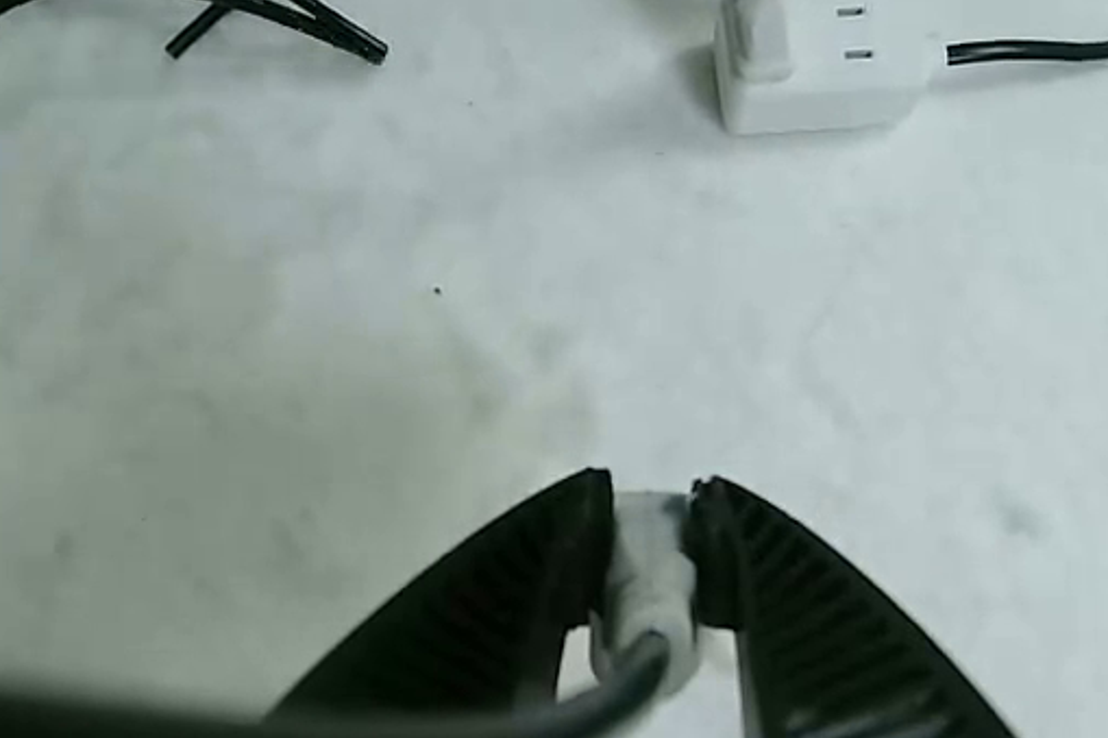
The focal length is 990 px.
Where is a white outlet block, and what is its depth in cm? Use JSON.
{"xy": [834, 64], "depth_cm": 23.1}
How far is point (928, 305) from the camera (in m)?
0.237
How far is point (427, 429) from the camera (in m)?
0.215
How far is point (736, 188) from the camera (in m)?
0.242
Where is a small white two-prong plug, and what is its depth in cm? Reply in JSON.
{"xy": [643, 586], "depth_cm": 12.0}
